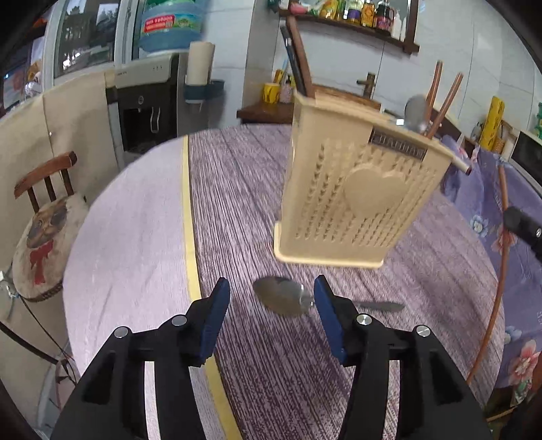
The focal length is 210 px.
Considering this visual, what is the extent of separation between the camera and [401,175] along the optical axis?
0.438 ft

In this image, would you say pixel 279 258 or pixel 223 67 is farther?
pixel 223 67

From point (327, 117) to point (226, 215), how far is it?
0.175 metres

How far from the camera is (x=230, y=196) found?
28.0 cm

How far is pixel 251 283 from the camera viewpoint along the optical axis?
0.187m

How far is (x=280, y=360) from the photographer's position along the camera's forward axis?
0.137 meters

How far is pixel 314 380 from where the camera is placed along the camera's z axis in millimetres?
125

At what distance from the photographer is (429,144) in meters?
0.110

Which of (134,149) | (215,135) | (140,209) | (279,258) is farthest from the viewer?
(134,149)

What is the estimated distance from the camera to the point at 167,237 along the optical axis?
21.1 cm

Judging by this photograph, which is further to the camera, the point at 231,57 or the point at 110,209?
the point at 231,57

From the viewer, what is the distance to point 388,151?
122mm

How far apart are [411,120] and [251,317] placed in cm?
23.0

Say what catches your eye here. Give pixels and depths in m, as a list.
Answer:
- spoon (283, 299): 0.178 m
- worktop (236, 210): 0.260 m

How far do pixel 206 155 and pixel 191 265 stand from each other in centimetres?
24.4

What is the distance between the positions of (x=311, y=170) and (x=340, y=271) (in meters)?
0.121

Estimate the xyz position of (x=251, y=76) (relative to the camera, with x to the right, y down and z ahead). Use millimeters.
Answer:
(-90, -662, 734)

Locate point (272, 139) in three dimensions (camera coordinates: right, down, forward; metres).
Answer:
(0.001, -0.213, 0.471)
